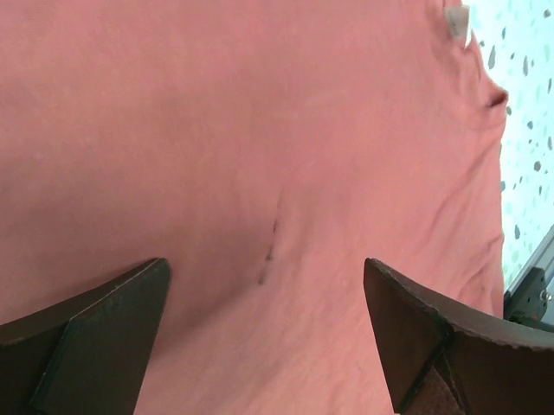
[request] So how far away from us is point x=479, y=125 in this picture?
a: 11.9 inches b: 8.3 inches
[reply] a: 11.9 inches
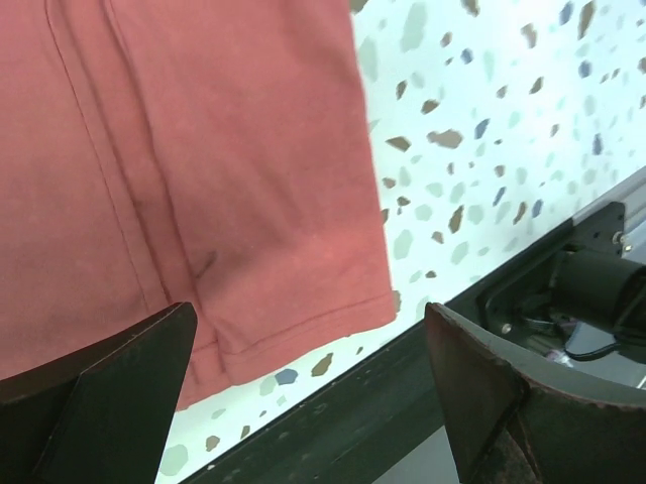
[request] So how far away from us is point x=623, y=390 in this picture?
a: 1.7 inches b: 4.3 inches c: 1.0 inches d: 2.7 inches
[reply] d: 2.7 inches
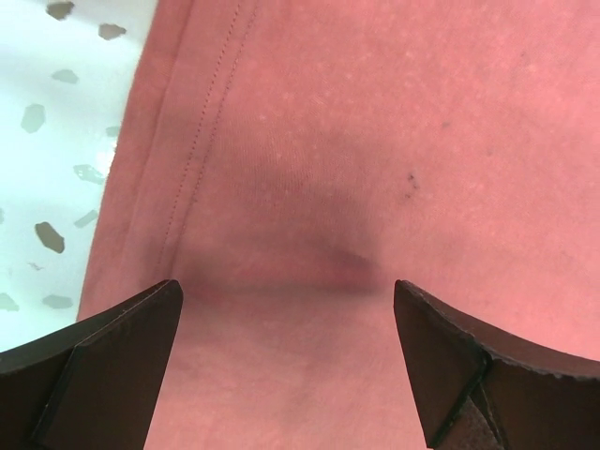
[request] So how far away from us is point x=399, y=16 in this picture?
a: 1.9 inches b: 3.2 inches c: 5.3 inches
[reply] c: 5.3 inches
